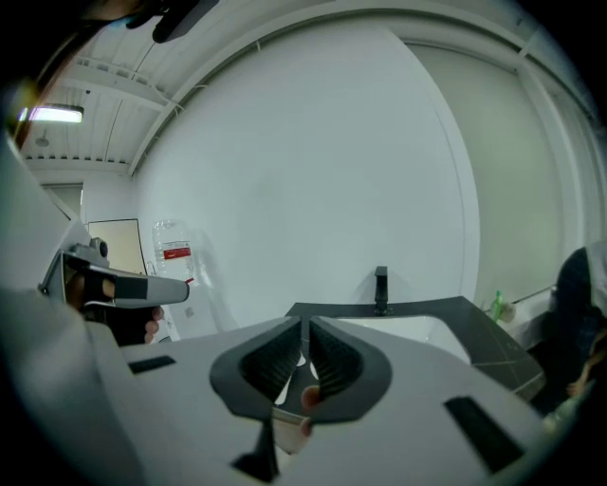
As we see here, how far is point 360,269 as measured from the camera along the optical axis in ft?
1.847

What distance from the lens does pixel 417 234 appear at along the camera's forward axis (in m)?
0.475

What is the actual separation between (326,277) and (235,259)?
51.6 centimetres

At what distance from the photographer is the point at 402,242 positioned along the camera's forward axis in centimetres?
49.9

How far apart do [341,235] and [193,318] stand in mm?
974

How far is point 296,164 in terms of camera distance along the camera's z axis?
0.601 metres

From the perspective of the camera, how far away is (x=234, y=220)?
0.745m

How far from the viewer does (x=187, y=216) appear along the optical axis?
2.981ft

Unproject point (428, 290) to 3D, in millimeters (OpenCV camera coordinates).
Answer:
(520, 202, 474)

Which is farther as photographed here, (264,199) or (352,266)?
(264,199)

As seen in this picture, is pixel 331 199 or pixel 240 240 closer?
pixel 331 199

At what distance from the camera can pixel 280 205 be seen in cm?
64.7

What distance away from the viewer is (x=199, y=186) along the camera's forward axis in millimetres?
831

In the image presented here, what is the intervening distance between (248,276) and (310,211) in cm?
48.4

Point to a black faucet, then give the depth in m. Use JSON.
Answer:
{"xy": [379, 289], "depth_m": 0.478}

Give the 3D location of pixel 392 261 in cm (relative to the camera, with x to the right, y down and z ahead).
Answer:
(35.2, 7.5, 51.9)

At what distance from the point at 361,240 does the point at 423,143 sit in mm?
494
